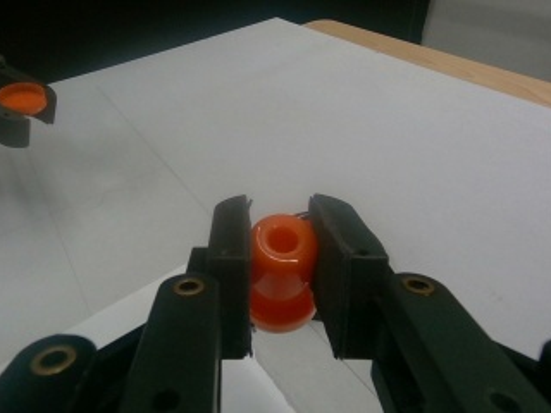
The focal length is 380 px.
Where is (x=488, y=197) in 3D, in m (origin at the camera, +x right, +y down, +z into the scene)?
(0.140, -0.006, 0.257)

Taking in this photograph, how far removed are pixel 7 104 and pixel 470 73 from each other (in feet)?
1.49

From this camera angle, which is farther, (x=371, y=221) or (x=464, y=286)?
(x=371, y=221)

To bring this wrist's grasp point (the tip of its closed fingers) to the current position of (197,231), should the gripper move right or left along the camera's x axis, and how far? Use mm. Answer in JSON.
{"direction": "left", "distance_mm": 52}

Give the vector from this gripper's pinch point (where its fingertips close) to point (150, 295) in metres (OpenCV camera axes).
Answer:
(-0.070, 0.043, 0.091)

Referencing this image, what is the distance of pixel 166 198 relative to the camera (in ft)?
0.88

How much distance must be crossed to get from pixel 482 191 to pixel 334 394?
0.573 ft

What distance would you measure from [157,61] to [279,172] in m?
0.28

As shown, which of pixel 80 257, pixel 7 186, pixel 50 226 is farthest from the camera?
pixel 7 186

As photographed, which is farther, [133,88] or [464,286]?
[133,88]

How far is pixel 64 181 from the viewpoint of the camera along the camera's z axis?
0.936 feet

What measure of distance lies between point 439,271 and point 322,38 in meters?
0.38

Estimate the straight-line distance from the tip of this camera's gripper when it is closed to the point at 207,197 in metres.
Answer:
0.16

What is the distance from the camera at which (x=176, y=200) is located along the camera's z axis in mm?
265

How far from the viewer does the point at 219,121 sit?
0.34 metres

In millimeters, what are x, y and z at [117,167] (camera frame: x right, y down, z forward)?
(-129, -32, 297)

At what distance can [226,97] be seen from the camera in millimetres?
381

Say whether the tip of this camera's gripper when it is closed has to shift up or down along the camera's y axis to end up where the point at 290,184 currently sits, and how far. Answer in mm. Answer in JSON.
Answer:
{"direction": "up", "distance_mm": 22}

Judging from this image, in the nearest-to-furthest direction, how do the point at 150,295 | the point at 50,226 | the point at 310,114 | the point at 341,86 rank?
1. the point at 150,295
2. the point at 50,226
3. the point at 310,114
4. the point at 341,86

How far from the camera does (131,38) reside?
513 mm

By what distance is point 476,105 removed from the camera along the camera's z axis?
1.143ft

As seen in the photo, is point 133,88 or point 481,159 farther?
point 133,88

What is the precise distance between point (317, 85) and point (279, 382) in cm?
30.5

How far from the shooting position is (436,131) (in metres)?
0.32

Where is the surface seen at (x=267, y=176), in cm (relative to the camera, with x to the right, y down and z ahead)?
(-0.6, -2.3, 28.2)

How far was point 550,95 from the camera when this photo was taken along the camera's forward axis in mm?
396

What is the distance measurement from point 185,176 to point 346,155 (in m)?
0.13
